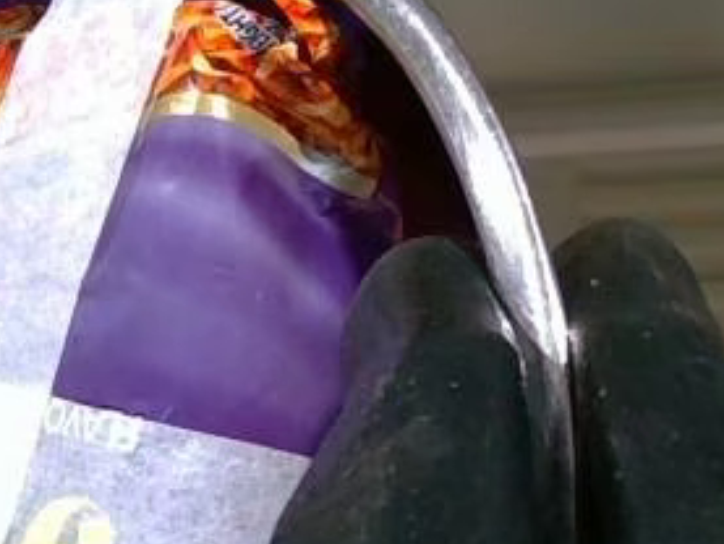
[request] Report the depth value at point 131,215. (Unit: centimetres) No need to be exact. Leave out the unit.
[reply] 11
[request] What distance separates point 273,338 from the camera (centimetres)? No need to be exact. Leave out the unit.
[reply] 11
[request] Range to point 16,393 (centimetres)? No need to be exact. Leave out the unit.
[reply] 11
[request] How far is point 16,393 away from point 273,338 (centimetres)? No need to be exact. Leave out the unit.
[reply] 3
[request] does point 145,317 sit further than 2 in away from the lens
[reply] Yes.
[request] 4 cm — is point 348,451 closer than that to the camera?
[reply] No.
